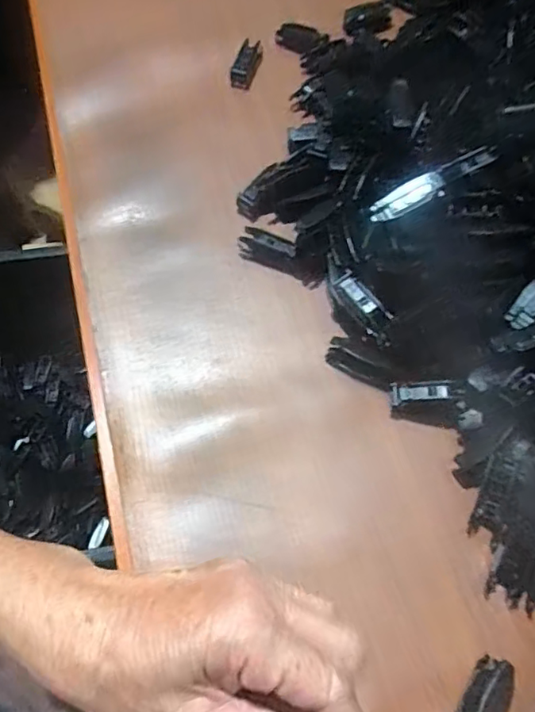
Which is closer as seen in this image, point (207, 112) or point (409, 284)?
point (409, 284)

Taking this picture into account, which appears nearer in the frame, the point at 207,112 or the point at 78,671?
the point at 78,671

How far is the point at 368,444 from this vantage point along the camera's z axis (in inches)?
14.37

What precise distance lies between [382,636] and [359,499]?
7.5 centimetres

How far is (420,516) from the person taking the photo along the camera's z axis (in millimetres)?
348

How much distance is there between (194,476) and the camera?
345mm

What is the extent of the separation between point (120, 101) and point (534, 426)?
417 mm

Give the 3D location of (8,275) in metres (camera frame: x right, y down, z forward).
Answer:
(-0.362, -0.112, 0.798)

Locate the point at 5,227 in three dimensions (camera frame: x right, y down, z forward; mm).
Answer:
(-462, -228, 1009)

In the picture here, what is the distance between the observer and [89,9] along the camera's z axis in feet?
2.497

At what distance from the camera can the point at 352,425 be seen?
369 millimetres

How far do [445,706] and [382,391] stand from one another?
179 millimetres

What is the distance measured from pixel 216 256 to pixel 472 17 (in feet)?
0.897

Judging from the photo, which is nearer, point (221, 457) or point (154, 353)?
point (221, 457)

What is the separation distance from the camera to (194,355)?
15.24 inches

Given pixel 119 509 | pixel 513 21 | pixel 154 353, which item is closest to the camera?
pixel 119 509

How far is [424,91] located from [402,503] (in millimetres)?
310

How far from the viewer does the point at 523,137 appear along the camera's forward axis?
379mm

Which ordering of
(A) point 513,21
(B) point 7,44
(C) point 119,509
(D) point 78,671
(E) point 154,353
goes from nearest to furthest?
1. (D) point 78,671
2. (C) point 119,509
3. (E) point 154,353
4. (A) point 513,21
5. (B) point 7,44

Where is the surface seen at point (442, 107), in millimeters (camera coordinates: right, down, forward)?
(131, -186, 428)

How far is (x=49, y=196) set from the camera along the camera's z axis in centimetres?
98.0

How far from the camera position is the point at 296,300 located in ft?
1.351

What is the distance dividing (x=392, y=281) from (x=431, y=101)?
6.54 inches
